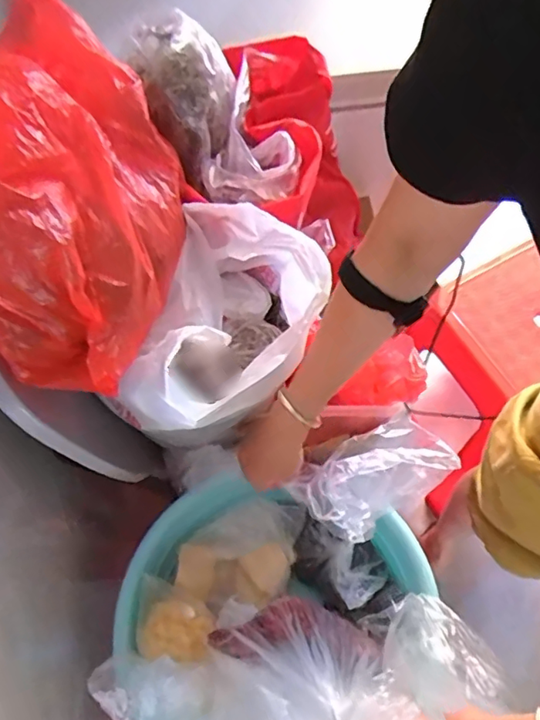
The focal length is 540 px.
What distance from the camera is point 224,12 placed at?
2.569 feet

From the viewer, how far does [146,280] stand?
47.8cm

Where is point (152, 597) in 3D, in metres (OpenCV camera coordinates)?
(-0.135, 0.277, 0.624)

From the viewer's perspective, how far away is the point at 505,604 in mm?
1144

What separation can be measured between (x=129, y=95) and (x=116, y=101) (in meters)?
0.066

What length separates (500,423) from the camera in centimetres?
60.7

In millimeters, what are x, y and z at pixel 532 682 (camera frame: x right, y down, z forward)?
(550, 675, 1077)

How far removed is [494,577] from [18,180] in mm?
1196

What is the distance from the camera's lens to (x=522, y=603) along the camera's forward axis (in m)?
1.134

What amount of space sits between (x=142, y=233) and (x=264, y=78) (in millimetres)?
286

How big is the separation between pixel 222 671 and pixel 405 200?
1.611 feet

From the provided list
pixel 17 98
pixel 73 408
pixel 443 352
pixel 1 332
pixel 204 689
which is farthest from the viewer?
pixel 443 352

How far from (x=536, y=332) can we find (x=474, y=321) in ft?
0.361

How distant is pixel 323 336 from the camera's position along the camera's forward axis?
0.502 metres

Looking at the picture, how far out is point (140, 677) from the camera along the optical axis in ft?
1.779

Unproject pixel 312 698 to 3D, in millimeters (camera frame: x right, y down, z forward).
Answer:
(38, 303, 470)

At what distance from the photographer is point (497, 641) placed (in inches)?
44.10

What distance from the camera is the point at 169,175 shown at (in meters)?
0.526

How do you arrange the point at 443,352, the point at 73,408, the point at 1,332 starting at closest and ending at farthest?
the point at 1,332 < the point at 73,408 < the point at 443,352

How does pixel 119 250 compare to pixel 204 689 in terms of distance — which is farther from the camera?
pixel 204 689

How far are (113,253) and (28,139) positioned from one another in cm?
9.9

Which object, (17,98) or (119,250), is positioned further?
(119,250)
